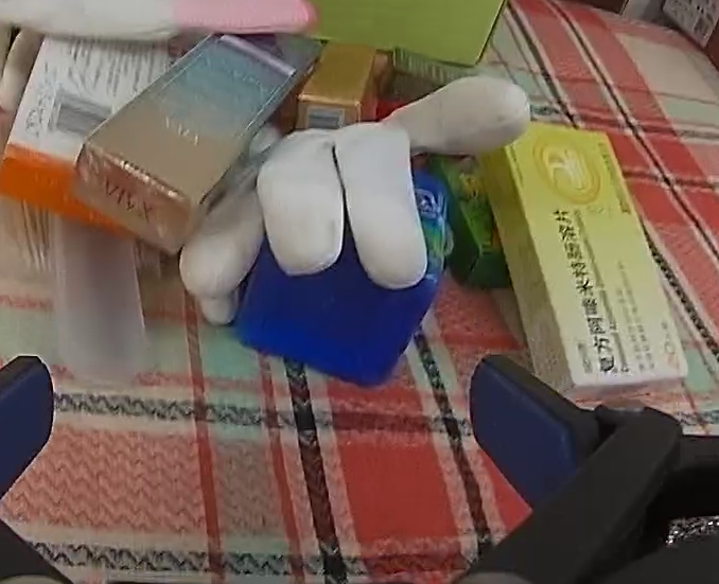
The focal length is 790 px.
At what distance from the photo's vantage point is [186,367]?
0.810 feet

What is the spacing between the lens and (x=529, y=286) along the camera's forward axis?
297mm

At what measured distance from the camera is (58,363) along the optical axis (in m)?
0.230

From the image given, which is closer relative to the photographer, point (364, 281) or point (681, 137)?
point (364, 281)

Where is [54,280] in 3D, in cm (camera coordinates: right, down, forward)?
(-10.1, -0.2, 25.0)

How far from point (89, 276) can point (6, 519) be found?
3.66 inches

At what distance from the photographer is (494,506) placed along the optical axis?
24.8 centimetres

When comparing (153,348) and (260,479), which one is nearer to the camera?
(260,479)

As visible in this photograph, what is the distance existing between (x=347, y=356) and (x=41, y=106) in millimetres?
133

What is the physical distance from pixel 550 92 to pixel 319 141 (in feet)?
0.875

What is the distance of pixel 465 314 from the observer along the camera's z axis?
1.016ft

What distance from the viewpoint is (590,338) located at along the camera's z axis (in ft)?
0.941

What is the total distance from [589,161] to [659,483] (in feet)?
0.863

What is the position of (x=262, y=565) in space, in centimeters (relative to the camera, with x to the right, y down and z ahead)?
(-2.5, 7.6, 20.7)

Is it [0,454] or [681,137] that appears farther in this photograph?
[681,137]

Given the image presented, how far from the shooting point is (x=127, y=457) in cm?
21.8

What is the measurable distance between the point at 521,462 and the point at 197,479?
119 mm

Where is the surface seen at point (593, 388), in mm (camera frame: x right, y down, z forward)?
(86, 37, 280)

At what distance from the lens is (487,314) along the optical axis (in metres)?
0.313

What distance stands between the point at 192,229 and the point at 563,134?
7.23 inches

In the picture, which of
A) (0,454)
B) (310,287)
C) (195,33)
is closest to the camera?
(0,454)

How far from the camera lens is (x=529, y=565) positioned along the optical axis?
2.82 inches

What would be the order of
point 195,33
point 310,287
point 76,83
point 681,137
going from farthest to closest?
point 681,137, point 195,33, point 76,83, point 310,287
